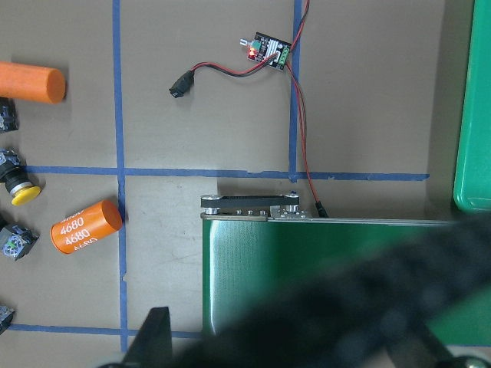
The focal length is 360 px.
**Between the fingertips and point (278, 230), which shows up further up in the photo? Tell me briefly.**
Point (278, 230) is further up in the photo.

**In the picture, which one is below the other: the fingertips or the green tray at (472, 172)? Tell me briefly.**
The fingertips appear below the green tray at (472, 172) in the picture.

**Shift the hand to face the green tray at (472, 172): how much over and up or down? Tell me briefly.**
Just 28.7 cm to the right and 3.8 cm up.

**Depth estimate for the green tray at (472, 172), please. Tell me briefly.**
Looks like 47.5 cm.

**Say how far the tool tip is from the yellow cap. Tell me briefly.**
I'd put it at 44.5 cm.

